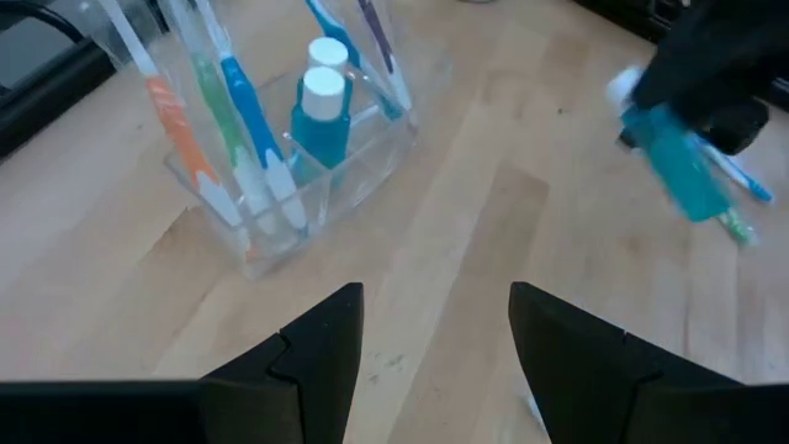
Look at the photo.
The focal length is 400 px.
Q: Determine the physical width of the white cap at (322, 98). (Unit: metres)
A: 0.022 m
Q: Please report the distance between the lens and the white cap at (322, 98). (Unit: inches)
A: 8.6 in
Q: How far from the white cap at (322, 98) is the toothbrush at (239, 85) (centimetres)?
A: 4.3 cm
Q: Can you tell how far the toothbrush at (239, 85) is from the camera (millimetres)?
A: 197 mm
